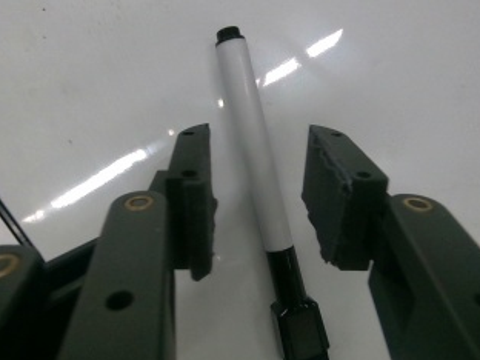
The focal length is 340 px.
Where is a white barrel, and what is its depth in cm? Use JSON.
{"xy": [242, 99], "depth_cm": 11.4}
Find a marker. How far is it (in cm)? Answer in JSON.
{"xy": [296, 311], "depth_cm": 11.9}
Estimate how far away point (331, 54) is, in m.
0.124
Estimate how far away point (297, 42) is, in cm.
12.2
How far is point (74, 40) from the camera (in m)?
0.109
